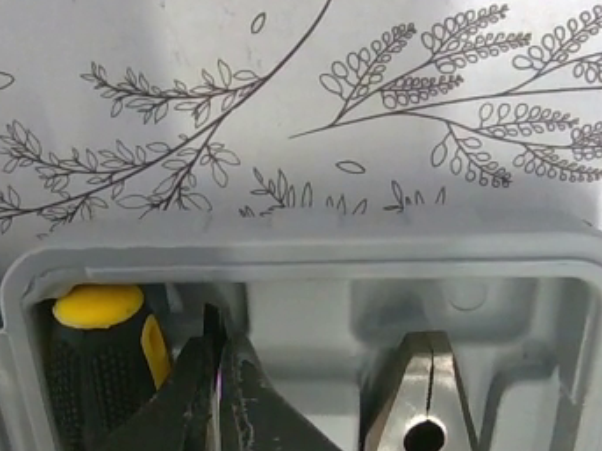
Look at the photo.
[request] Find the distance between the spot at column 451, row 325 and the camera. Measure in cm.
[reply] Measured from the camera, the spot at column 451, row 325 is 15.1 centimeters away.
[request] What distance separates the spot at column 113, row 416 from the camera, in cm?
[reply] The range from the camera to the spot at column 113, row 416 is 14.5 centimeters.
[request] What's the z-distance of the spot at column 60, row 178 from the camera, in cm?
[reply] From the viewpoint of this photo, the spot at column 60, row 178 is 14.2 centimeters away.
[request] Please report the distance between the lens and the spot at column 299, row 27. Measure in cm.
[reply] The spot at column 299, row 27 has a depth from the camera of 13.0 centimeters.
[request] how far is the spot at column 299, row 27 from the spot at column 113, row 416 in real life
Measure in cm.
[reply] Taking depth into account, the spot at column 113, row 416 and the spot at column 299, row 27 are 8.9 centimeters apart.
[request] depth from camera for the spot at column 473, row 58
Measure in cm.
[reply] From the viewpoint of this photo, the spot at column 473, row 58 is 13.3 centimeters away.
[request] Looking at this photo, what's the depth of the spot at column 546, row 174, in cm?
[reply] The spot at column 546, row 174 is at a depth of 14.2 centimeters.
